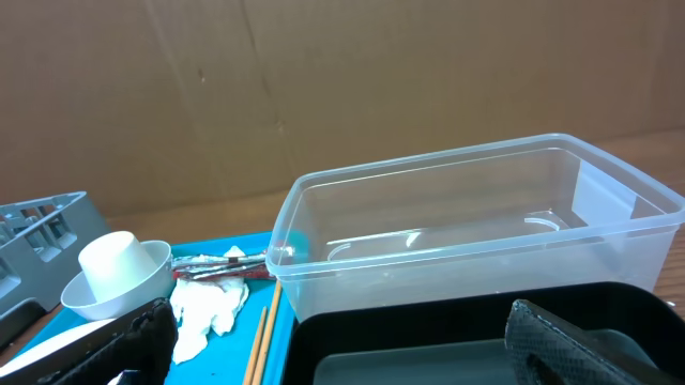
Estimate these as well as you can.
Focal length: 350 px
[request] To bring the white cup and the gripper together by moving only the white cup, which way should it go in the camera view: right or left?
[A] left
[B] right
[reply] [B]
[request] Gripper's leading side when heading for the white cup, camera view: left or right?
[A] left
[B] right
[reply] [A]
